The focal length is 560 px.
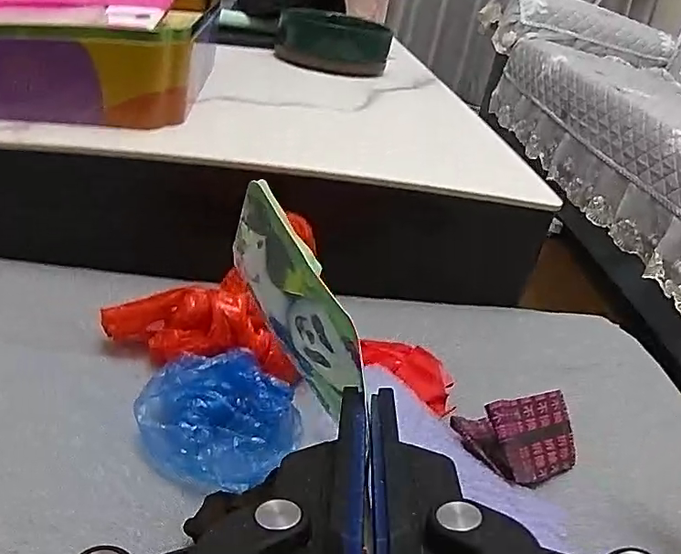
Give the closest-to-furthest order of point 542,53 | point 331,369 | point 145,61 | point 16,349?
point 331,369 < point 16,349 < point 145,61 < point 542,53

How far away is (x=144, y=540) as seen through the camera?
235 mm

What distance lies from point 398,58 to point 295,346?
754 millimetres

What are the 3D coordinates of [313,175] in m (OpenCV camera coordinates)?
(-0.018, -0.068, 0.375)

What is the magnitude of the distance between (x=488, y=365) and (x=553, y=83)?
1214 millimetres

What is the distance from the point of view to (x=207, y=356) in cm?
31.6

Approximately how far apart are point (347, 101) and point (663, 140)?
0.74 meters

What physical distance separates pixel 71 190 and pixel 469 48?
2.12 meters

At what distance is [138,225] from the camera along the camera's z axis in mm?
379

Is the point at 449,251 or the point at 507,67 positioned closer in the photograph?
the point at 449,251

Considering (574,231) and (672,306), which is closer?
(672,306)

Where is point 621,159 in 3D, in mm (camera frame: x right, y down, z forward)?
(592, -248, 1069)

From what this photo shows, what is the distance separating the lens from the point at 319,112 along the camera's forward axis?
487 millimetres

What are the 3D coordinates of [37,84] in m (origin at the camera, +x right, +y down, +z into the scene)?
(-0.222, -0.137, 0.348)

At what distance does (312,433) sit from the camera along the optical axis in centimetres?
31.3

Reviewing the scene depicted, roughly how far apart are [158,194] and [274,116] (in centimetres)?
13.6

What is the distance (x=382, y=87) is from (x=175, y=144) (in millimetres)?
327

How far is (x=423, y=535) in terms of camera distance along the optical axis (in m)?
0.08

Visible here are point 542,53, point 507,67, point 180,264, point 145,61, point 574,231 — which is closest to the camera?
point 145,61

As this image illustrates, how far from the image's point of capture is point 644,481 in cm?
31.3

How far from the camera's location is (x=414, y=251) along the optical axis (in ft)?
1.37

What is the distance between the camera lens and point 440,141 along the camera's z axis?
48.7 centimetres

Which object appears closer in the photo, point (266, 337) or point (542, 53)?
point (266, 337)
